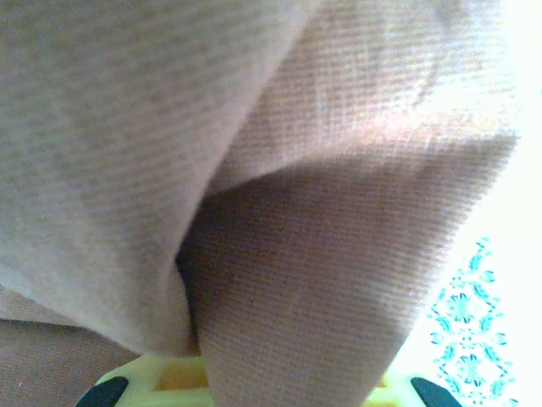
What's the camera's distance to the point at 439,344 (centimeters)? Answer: roughly 35.2 cm
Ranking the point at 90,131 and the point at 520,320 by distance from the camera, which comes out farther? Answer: the point at 520,320
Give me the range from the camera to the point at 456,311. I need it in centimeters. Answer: roughly 34.8 cm
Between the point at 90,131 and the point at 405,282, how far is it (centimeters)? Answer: roughly 5.1 cm
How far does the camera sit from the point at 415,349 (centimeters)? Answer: roughly 36.2 cm
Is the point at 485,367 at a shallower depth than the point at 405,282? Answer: no
